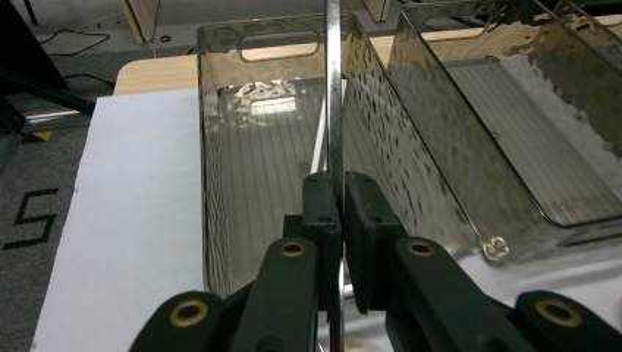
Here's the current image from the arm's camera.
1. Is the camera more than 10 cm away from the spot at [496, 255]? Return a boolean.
true
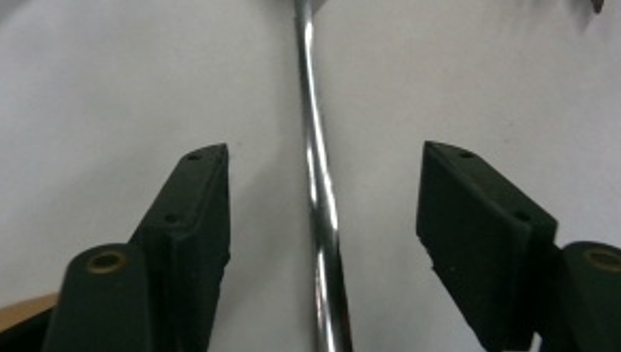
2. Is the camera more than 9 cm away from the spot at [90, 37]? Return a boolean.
true
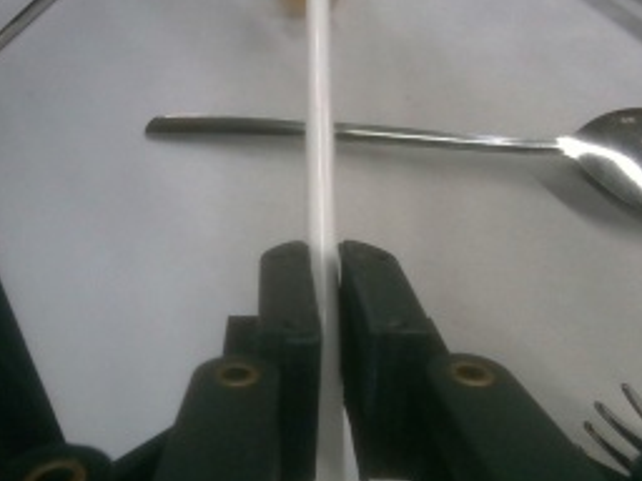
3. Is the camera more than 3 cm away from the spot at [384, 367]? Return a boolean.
true
